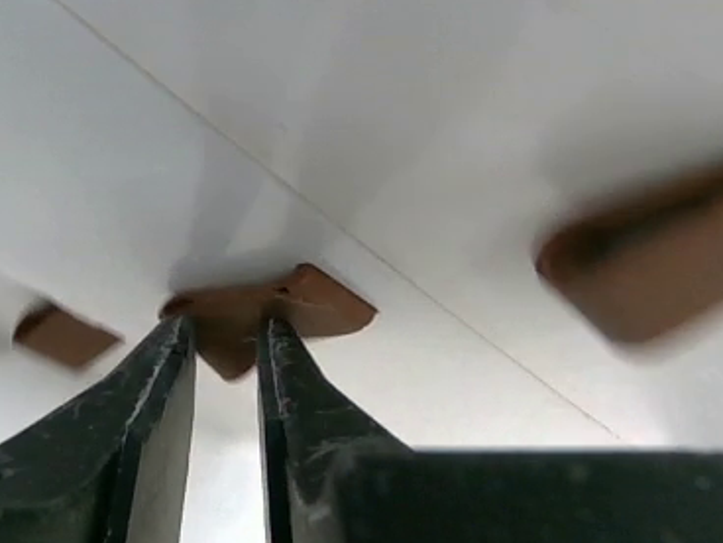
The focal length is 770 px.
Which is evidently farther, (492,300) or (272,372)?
(492,300)

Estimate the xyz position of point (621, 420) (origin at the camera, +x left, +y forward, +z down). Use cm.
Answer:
(-5.7, 18.2, 3.3)

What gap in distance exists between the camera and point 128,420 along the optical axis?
0.294ft

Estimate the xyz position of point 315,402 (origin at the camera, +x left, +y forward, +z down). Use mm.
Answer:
(6, 99, 17)

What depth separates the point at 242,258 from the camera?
141mm

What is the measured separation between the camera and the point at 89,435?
0.278 feet

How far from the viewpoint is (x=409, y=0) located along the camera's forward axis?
0.309ft

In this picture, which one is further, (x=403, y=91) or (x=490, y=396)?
(x=490, y=396)

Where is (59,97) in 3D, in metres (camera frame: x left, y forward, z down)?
(0.045, 0.111, -0.026)

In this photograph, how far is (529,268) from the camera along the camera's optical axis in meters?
0.136

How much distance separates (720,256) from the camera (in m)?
0.116

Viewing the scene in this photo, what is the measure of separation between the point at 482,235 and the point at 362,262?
0.022 meters

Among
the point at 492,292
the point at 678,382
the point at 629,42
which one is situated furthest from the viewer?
the point at 678,382

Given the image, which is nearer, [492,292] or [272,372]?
[272,372]

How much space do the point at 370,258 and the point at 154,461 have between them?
5.5cm

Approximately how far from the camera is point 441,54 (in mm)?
100

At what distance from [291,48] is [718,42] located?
51 millimetres

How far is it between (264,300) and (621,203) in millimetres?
64

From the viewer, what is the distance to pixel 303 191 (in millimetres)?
125

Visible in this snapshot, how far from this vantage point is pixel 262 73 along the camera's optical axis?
0.105 m

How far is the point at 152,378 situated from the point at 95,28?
49mm

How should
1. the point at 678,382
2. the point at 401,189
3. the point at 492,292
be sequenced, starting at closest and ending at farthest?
the point at 401,189 < the point at 492,292 < the point at 678,382
